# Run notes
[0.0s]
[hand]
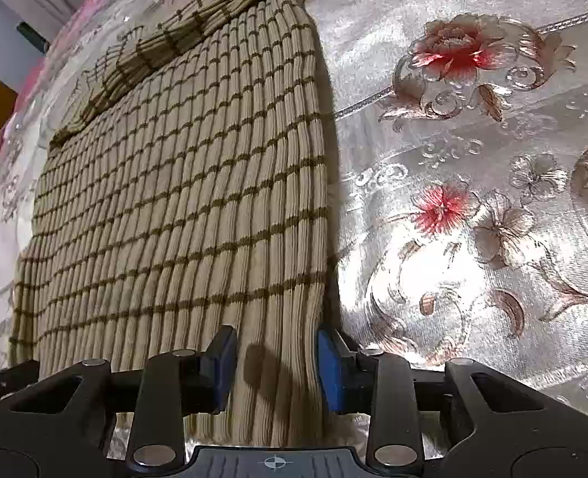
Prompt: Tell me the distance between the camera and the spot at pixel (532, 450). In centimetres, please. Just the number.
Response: 5.4

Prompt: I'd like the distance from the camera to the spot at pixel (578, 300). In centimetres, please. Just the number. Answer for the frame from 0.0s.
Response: 11.5

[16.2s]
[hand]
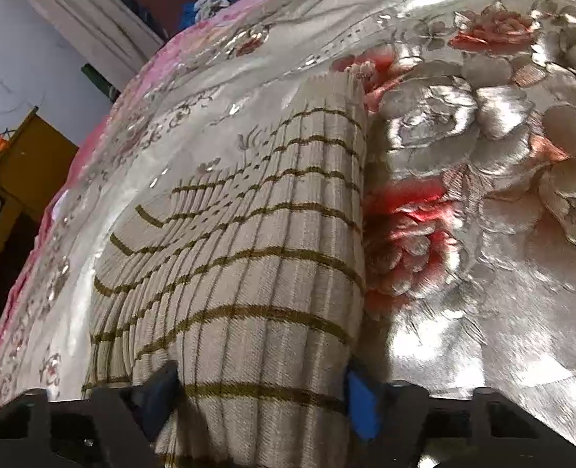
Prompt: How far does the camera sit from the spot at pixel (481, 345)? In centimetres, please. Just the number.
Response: 13.4

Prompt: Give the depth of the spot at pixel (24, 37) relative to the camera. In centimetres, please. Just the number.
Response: 166.3

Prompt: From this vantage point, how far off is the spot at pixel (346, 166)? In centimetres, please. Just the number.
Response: 16.7

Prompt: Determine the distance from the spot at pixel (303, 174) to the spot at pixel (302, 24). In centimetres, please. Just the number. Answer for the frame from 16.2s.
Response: 38.9

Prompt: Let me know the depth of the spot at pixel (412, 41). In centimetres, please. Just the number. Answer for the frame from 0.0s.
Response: 20.3

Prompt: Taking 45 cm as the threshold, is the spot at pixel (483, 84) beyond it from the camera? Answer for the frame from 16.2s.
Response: No.

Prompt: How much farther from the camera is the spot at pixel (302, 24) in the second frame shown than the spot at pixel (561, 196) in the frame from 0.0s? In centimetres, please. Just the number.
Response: 32.6

